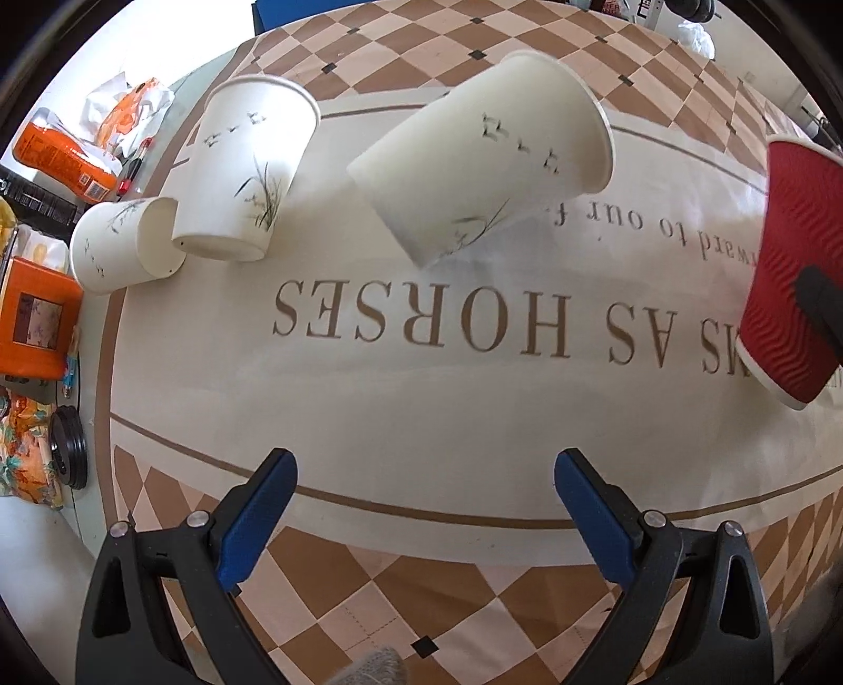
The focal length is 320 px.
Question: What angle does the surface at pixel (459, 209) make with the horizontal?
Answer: 58°

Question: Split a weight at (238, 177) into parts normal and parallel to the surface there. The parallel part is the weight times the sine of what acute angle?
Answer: 50°

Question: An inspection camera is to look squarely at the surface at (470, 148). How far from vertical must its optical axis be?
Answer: 30°

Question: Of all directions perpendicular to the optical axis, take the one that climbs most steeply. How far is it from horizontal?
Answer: 13°

